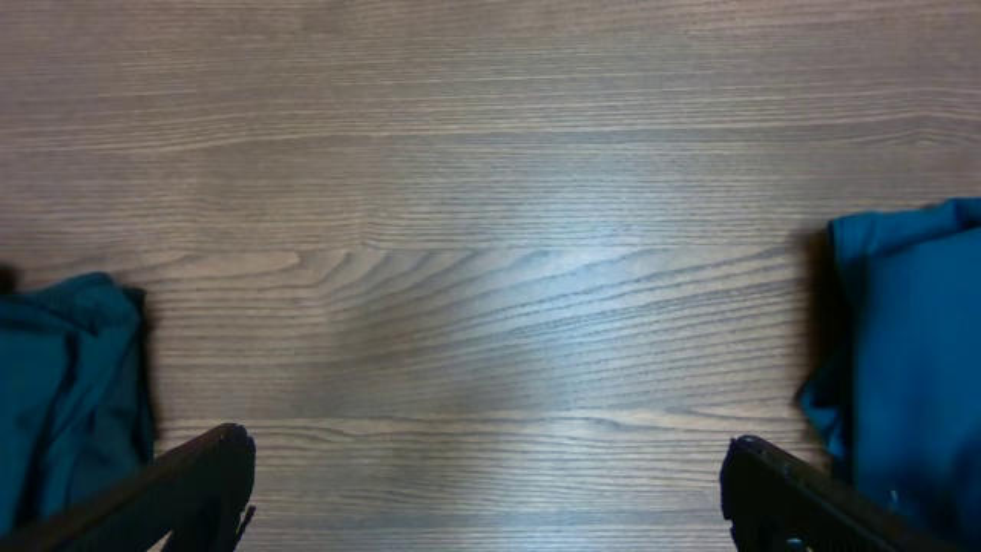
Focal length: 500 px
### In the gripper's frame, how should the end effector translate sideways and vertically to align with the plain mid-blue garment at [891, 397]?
Right by 26.5 centimeters, down by 14.4 centimeters

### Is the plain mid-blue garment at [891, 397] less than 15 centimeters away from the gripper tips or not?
Nope

